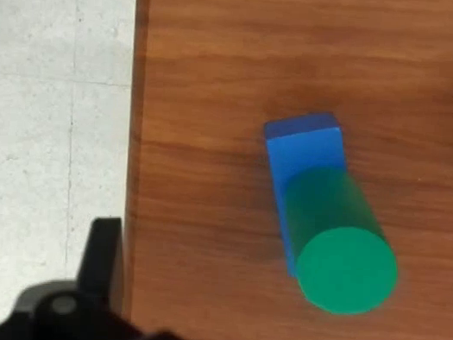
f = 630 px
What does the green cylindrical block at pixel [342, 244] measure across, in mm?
27 mm.
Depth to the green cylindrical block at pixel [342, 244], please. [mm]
182 mm.
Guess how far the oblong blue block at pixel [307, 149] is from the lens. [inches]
9.4 in.
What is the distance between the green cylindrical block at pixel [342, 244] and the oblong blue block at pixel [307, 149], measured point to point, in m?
0.063 m.
